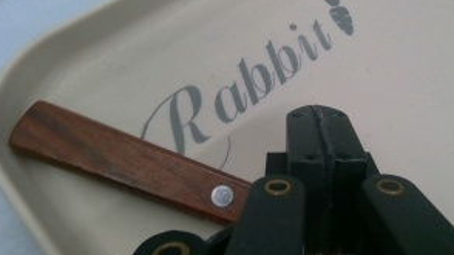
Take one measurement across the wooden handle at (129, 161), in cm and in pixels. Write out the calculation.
True size ≈ 1.3 cm
Opposite edges: (122, 183), (137, 139)
Apparent size = √((137 − 122)² + (183 − 139)²) = 46 px
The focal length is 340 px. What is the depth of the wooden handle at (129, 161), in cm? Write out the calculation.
Distance = focal length × true size / apparent size = 340 × 1.3 / 46 = 9.6 cm
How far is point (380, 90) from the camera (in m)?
0.126
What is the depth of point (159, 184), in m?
0.097
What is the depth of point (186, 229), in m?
0.099
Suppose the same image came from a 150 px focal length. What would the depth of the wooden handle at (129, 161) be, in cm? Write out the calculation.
Distance = focal length × true size / apparent size = 150 × 1.3 / 46 = 4.2 cm
